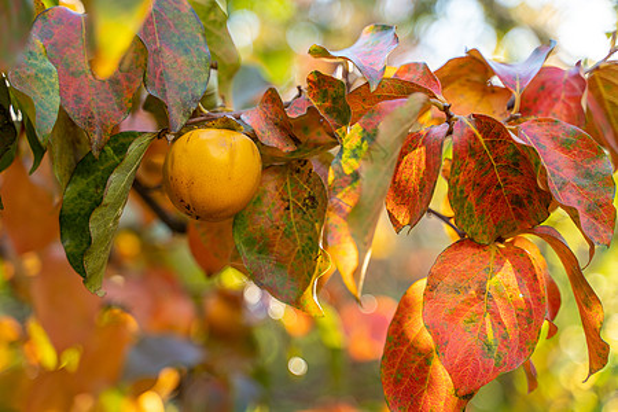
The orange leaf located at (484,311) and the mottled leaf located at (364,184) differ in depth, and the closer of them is the mottled leaf.
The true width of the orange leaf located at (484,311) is 8 cm.
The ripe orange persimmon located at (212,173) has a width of 6 cm.
